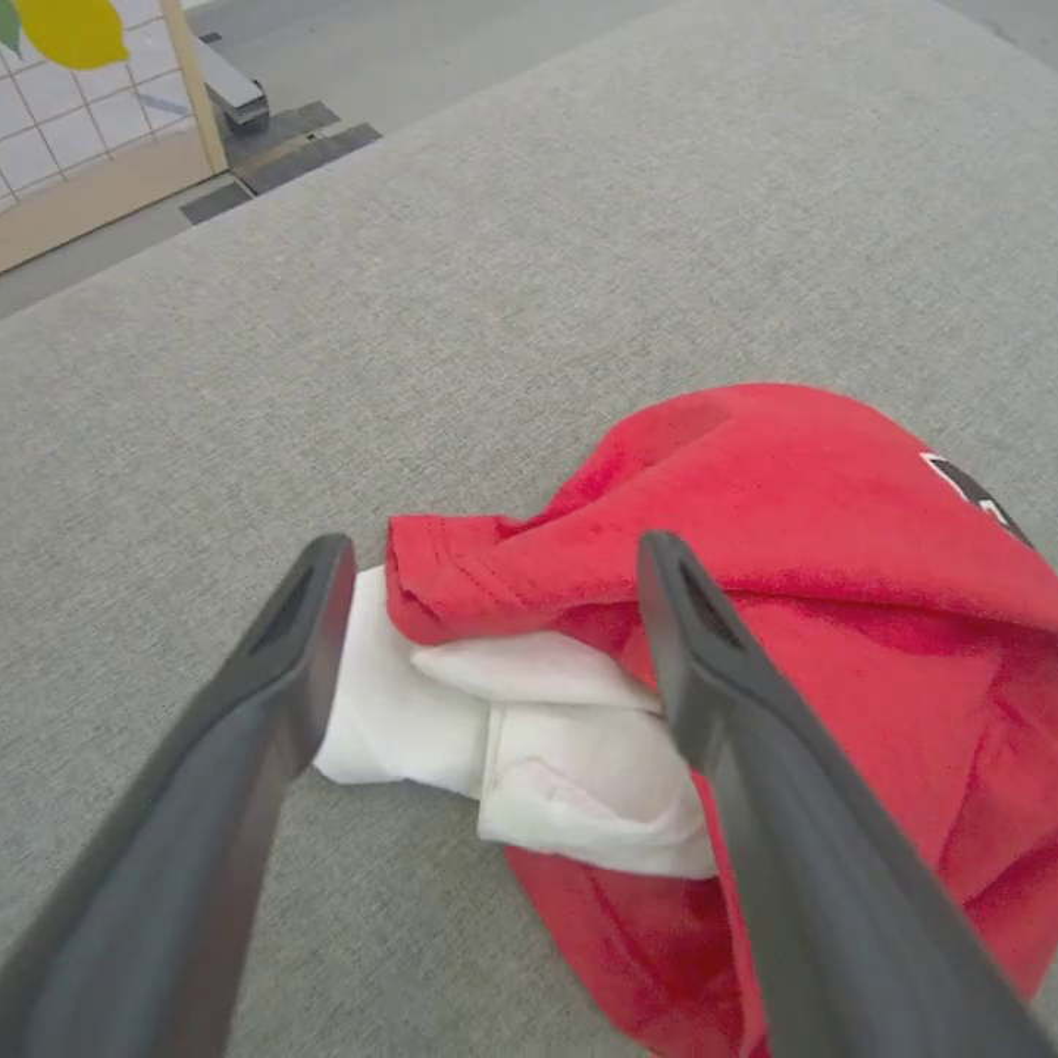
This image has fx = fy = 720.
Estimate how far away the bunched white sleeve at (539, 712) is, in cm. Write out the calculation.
Physical span ~ 5.0 cm
Opposite edges: (491, 842), (568, 637)
Span in the image = sqrt((568 - 491)**2 + (842 - 637)**2) = 219 px
Depth = focal length * physical span / span in the image = 720 * 5.0 / 219 = 16.4 cm
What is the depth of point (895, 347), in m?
0.273
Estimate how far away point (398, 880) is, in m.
0.178
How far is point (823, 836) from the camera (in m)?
0.060
